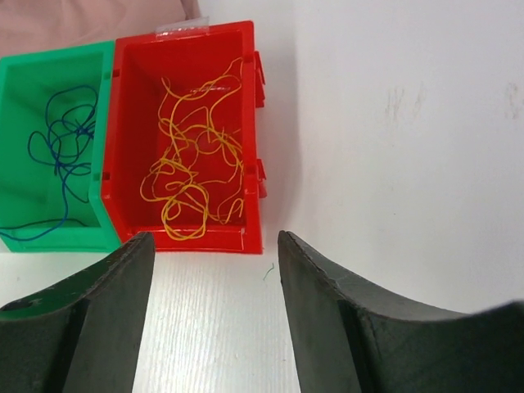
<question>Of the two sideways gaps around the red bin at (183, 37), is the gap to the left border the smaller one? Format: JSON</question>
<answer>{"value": "yes"}</answer>
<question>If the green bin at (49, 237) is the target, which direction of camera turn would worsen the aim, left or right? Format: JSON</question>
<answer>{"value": "right"}</answer>
